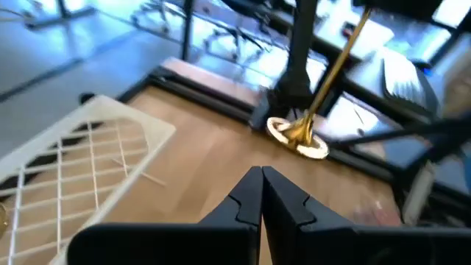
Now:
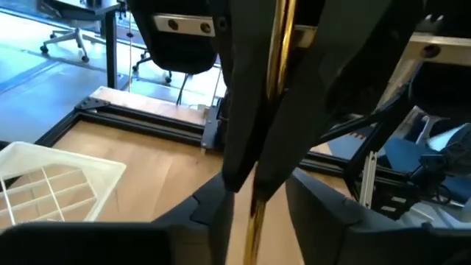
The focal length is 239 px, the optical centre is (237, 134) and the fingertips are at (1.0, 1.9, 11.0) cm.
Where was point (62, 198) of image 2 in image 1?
[125, 144]
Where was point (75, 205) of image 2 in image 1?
[133, 152]
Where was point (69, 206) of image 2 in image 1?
[129, 151]
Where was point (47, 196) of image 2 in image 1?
[115, 141]
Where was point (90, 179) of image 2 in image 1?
[147, 134]
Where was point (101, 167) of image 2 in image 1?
[157, 126]
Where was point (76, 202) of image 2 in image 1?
[134, 150]
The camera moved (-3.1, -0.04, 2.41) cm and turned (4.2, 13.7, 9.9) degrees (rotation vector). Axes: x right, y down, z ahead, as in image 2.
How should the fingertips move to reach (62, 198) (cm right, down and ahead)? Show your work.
Same point in image 1: (125, 144)
Lens distortion: small, but there's too little parallax to triangulate reliably
Estimated depth ≈ 26.2 cm
Right of the camera ≈ -19.4 cm
Down from the camera ≈ 7.1 cm
From the fingertips = (right, down, depth) - fingertips = (-19.4, 7.1, 26.2) - (1.0, 1.9, 11.0) = (-20.4, 5.2, 15.2) cm
Would the fingertips close on that exact spot? no
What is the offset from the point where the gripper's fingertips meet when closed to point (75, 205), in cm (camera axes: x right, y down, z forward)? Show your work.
Same point in image 1: (133, 152)
Lens distortion: small, but there's too little parallax to triangulate reliably
Estimated depth ≈ 25.9 cm
Right of the camera ≈ -17.8 cm
Down from the camera ≈ 7.8 cm
From the fingertips = (right, down, depth) - fingertips = (-17.8, 7.8, 25.9) - (1.0, 1.9, 11.0) = (-18.8, 5.9, 14.9) cm
Would the fingertips close on that exact spot? no
